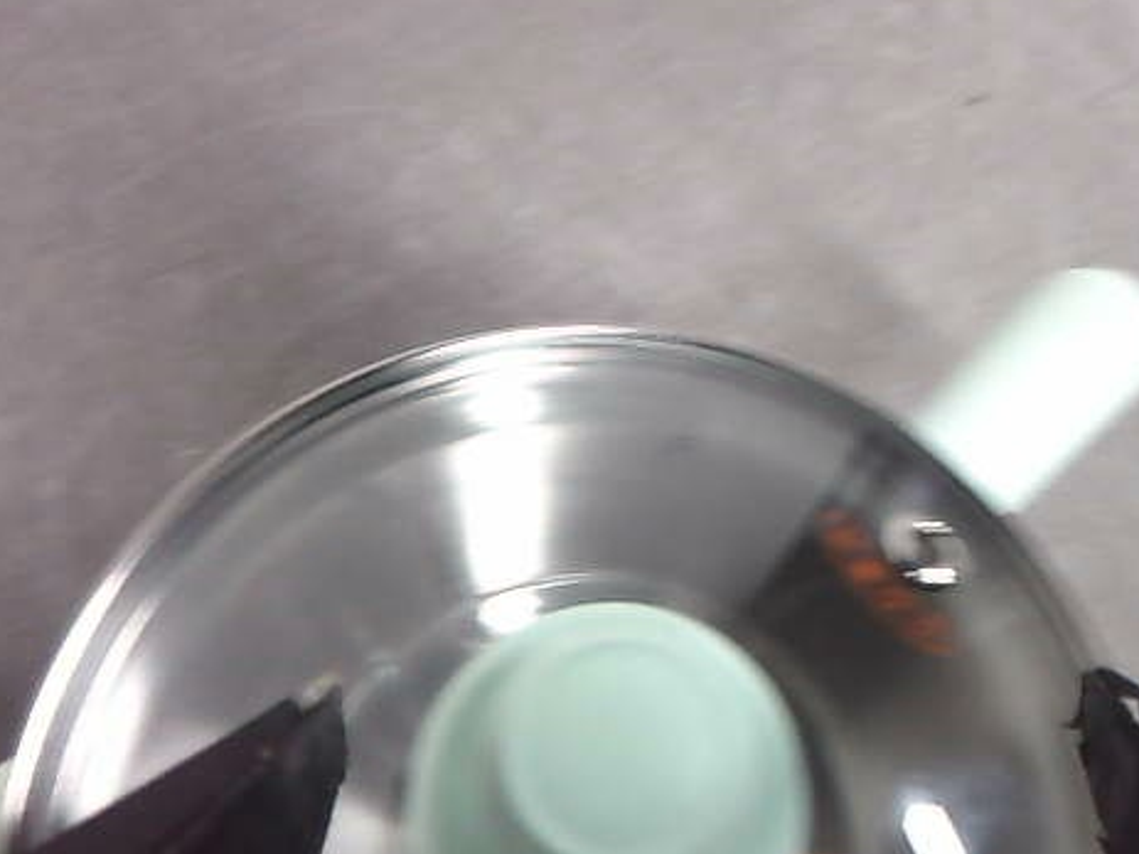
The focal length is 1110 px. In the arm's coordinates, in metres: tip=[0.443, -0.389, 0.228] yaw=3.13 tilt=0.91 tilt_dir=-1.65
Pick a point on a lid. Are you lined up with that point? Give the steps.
Lid: pixel (426, 537)
Going straight down, the gripper lands at: (723, 710)
Gap right in the image: about -0.049 m
Gap up in the image: about 0.054 m
Image right, in the arm's axes = (cos(yaw), sin(yaw)) = (cos(3.13), sin(3.13)) = (-1.000, 0.012)
Image up, in the arm's axes = (-sin(yaw), cos(yaw)) = (-0.012, -1.000)
Move = gap right * image right + gap up * image up = -0.049 * (-1.000, 0.012) + 0.054 * (-0.012, -1.000) = (0.048, -0.055) m
Goal = tip + move = (0.443, -0.389) + (0.048, -0.055) = (0.491, -0.444) m
Distance to move = sqrt(0.048^2 + (-0.055)^2) = 0.073 m
Lined up (within 0.02 m)? 0.073 >= 0.02, so no
